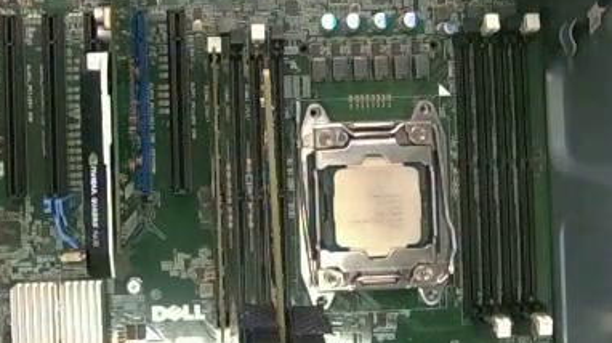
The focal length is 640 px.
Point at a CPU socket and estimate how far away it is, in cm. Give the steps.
Position in the image: (375, 218)
Edge pixels: (374, 122), (379, 287)
Size in pixels = √((379 - 374)² + (287 - 122)²) = 165 px
True size ≈ 8.2 cm
Depth = focal length · true size / size in pixels = 640 · 8.2 / 165 = 31.8 cm
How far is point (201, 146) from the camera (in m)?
0.32
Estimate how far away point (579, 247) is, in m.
0.30
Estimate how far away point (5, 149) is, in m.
0.31
